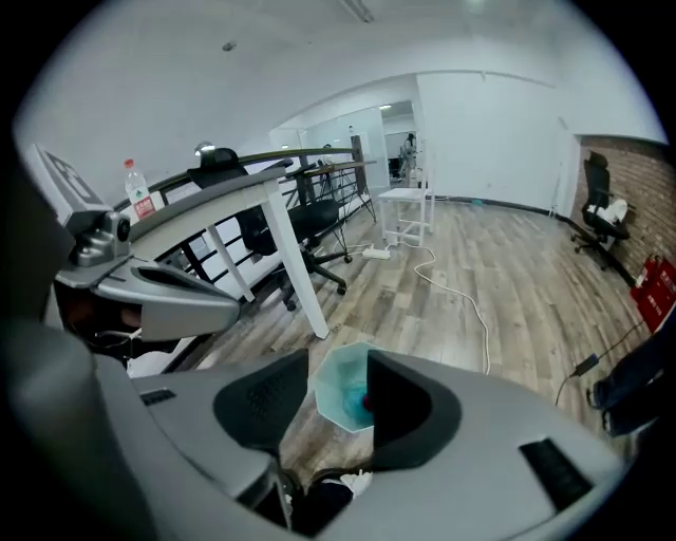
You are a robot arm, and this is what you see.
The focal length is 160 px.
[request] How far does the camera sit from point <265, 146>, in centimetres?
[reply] Around 317.7 centimetres.
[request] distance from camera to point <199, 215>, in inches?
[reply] Around 9.9 inches.
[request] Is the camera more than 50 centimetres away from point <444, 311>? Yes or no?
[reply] Yes.
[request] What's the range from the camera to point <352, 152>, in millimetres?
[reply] Around 2325 millimetres.
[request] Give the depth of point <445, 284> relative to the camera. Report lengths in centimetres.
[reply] Around 87.8 centimetres.
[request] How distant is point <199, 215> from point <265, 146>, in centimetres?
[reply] Around 443.2 centimetres.
